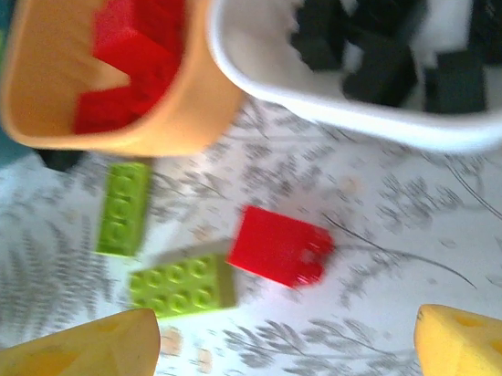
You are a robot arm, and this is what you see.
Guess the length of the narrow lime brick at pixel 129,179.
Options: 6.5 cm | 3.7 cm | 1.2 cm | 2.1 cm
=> 6.5 cm
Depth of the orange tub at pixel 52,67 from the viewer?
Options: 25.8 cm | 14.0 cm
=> 25.8 cm
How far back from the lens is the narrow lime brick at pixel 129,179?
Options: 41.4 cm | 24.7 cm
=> 24.7 cm
